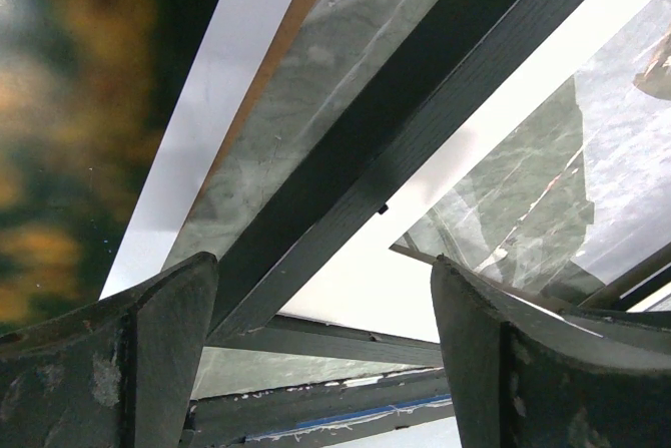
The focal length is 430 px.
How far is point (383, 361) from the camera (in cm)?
29.3
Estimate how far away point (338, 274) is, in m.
0.202
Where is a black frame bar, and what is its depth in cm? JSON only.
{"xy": [504, 6], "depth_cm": 11.2}
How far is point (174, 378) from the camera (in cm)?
11.1
